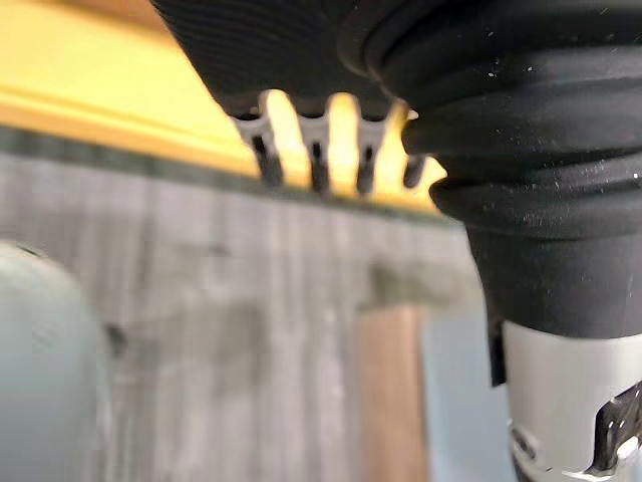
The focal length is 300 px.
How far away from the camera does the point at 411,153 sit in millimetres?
75

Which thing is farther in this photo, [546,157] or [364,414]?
[364,414]

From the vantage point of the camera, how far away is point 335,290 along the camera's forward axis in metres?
0.692

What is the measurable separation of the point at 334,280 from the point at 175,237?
33.9 cm

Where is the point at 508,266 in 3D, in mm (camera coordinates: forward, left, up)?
(67, -39, -4)

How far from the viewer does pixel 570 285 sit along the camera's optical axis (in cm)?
5.9

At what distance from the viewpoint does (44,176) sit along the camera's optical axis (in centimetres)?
47.7

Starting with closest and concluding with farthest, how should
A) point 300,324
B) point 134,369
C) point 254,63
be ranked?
point 254,63 → point 134,369 → point 300,324

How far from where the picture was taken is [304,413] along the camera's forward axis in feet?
1.926

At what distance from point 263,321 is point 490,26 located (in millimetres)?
595

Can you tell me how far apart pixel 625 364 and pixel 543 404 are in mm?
21

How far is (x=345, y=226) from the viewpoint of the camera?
2.445 ft

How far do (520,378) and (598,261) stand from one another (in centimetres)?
3.6

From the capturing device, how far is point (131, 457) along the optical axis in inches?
17.36

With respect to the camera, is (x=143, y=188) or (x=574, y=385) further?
(x=143, y=188)

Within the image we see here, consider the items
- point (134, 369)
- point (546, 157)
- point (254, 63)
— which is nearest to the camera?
point (546, 157)

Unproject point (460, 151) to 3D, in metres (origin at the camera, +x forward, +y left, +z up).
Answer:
(0.059, -0.025, 0.019)

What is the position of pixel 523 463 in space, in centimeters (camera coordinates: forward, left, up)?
(8.4, -5.3, -5.9)

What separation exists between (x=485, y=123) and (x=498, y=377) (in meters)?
0.068

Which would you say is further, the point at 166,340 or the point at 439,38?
the point at 166,340

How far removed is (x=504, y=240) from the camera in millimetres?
64

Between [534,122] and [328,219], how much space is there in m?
0.684

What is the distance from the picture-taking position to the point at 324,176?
6.21 inches
